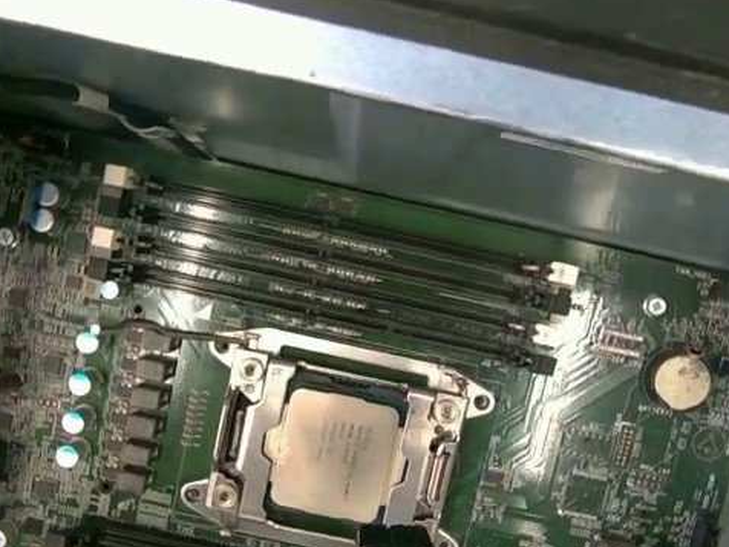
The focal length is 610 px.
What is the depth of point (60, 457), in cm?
21.3
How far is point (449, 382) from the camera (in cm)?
21.6
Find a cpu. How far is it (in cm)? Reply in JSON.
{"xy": [342, 449], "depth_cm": 21.2}
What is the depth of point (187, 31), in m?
0.063
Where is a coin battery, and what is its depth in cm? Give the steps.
Location: (676, 379)
Opposite edges: (648, 381), (711, 381)
Apparent size = 711 - 648 = 63 px
True size ≈ 2.2 cm
Distance = focal length × true size / apparent size = 610 × 2.2 / 63 = 21.3 cm
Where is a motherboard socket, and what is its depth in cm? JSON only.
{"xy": [244, 438], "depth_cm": 21.3}
